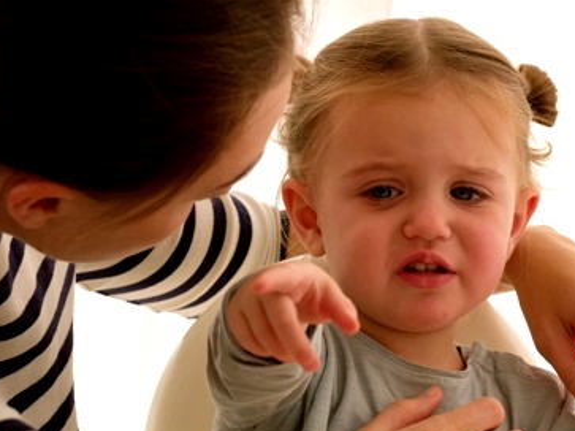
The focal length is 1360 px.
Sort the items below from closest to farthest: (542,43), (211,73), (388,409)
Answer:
(211,73), (388,409), (542,43)

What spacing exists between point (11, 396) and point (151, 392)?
83 cm

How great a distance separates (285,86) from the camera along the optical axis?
0.82 m

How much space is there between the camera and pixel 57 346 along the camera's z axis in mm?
1013

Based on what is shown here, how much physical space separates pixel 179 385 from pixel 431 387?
0.79ft

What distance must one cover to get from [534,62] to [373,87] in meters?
0.75

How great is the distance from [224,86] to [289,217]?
0.37 m

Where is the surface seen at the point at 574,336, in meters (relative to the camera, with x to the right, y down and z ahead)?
(0.21, 0.09, 1.01)

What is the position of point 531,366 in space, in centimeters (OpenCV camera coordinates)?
(19, 12, 103)

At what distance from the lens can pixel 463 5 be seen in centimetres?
172

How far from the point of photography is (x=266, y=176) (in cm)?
178

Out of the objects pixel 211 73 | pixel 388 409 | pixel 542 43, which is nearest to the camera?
pixel 211 73

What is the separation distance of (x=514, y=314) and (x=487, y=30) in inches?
14.6

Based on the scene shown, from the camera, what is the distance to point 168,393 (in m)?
1.10

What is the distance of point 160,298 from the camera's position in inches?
46.3

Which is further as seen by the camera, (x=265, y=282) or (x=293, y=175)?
(x=293, y=175)

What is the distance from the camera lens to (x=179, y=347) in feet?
3.67

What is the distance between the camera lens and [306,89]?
103cm

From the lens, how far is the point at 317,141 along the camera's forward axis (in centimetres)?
100

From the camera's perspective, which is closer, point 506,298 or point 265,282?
point 265,282

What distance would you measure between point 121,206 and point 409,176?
9.2 inches

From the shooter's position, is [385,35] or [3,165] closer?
[3,165]

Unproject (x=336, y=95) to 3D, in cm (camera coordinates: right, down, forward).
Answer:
(4, -9, 99)
